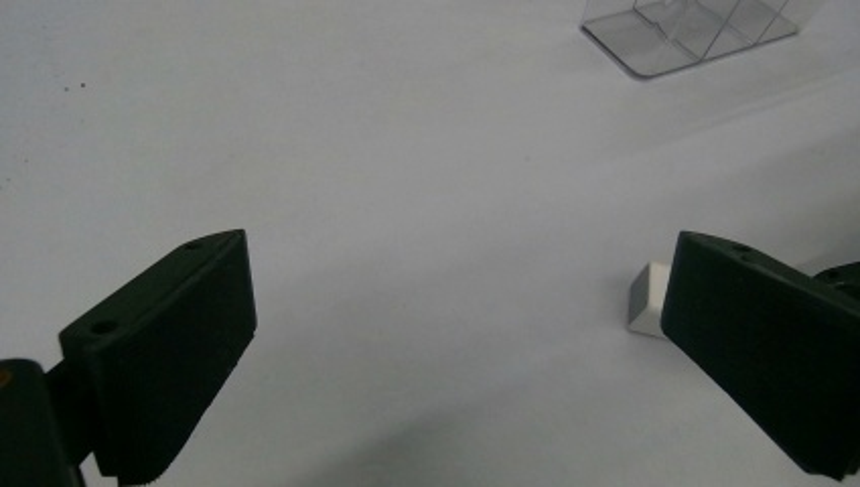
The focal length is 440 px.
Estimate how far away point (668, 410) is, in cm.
14.7
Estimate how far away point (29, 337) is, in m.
0.154
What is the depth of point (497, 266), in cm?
17.5
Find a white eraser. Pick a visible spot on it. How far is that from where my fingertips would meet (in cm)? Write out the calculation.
Where the fingertips would meet: at (469, 251), depth ≈ 11.2 cm
White eraser: at (650, 287), depth ≈ 14.9 cm
Forward = object depth − fingertip depth = 14.9 − 11.2 = 3.7 cm
Right of the fingertips ≈ 6.5 cm
Down from the fingertips ≈ 1.3 cm
Distance = √(forward² + right² + down²) = √(3.7² + 6.5² + 1.3²) = 7.6 cm
